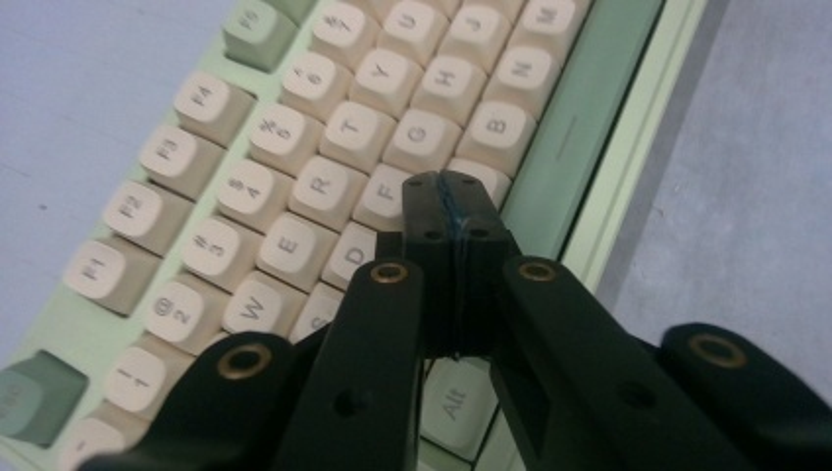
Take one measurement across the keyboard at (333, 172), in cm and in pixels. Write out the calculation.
Physical size ≈ 18.3 cm
Edge pixels: (69, 265), (686, 49)
Apparent size = √((686 - 69)² + (265 - 49)²) = 654 px
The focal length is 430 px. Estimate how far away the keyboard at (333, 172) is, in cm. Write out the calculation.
Distance from the camera = focal length · physical size / apparent size = 430 · 18.3 / 654 = 12.0 cm
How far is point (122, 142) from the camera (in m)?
0.18
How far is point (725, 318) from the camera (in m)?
0.12
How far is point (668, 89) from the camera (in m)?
0.12
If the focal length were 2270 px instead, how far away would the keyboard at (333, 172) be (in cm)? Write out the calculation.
Distance from the camera = focal length · physical size / apparent size = 2270 · 18.3 / 654 = 63.5 cm
